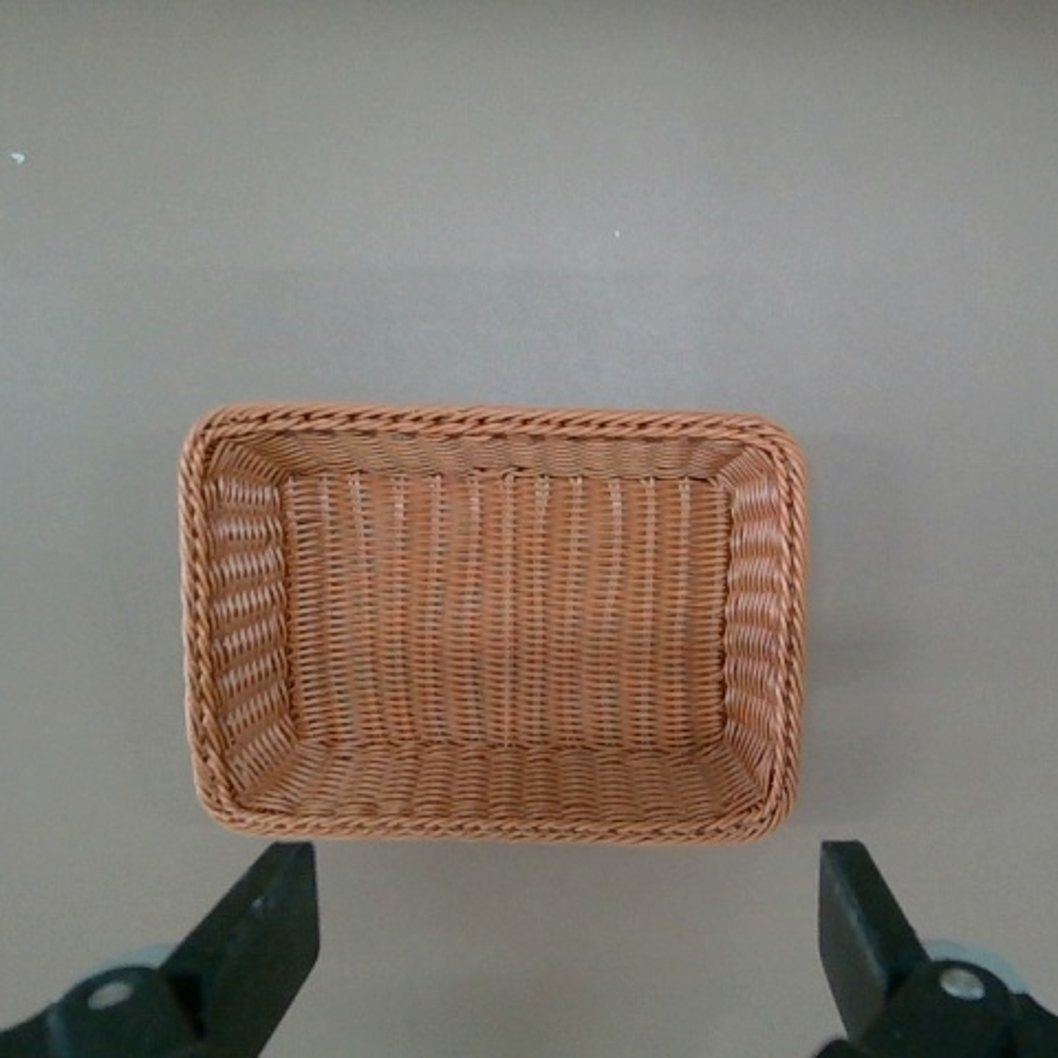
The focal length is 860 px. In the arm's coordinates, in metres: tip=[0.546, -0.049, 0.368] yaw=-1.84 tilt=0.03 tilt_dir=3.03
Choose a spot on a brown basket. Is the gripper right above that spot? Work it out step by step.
Brown basket: pixel (477, 622)
Going straight down, the gripper lands at: (604, 568)
Gap right in the picture ~ -0.080 m
Gap up in the picture ~ -0.031 m
Picture right, in the arm's axes = (cos(yaw), sin(yaw)) = (cos(-1.84), sin(-1.84)) = (-0.266, -0.964)
Picture up, in the arm's axes = (-sin(yaw), cos(yaw)) = (0.964, -0.266)
Move = gap right * picture right + gap up * picture up = -0.080 * (-0.266, -0.964) + (-0.031) * (0.964, -0.266) = (-0.009, 0.085) m
New position = tip + move = (0.546, -0.049) + (-0.009, 0.085) = (0.537, 0.036) m
Distance to move = sqrt((-0.009)**2 + 0.085**2) = 0.085 m
Lined up (within 0.02 m)? 0.085 >= 0.02, so no
